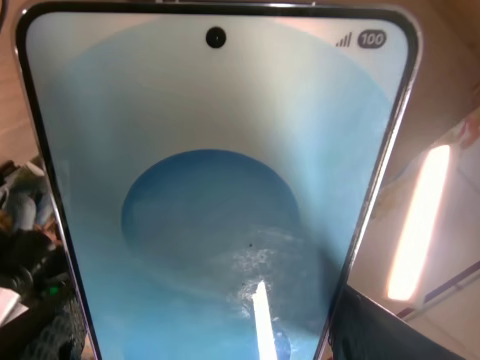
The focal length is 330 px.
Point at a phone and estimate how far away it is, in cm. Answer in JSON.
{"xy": [217, 109], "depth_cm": 6.3}
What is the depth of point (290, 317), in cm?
8.7
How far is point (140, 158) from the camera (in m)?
0.068
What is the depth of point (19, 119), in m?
0.474
